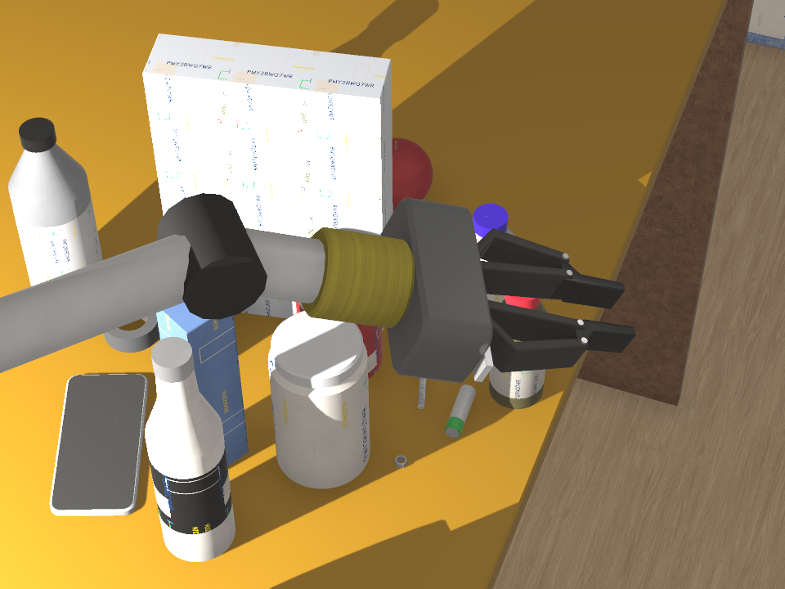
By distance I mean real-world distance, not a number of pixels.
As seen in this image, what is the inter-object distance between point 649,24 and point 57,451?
0.81 meters

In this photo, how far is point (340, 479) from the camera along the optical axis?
1.47 m

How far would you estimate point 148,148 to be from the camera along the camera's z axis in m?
1.76

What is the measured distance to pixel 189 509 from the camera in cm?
137.8

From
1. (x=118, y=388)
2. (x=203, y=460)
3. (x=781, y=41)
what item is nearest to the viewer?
(x=203, y=460)

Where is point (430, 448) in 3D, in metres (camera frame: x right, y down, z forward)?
(0.033, 0.133, 1.510)

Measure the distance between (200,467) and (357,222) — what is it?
0.28m

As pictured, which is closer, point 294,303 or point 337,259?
point 337,259

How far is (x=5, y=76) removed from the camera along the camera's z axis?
184.0cm

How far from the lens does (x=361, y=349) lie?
1.39m

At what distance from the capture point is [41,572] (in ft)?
4.68

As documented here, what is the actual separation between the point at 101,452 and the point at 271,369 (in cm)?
19.7

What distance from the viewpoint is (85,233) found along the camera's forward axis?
154.7 centimetres

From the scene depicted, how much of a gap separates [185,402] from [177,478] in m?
0.08

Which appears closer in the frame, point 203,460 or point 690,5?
point 203,460

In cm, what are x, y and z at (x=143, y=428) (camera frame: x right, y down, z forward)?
(-21.7, 11.6, 152.1)

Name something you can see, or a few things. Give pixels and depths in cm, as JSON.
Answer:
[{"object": "box", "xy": [273, 136], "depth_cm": 144.1}, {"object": "jar", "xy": [320, 400], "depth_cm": 138.6}]

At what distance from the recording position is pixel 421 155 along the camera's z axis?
5.483 feet
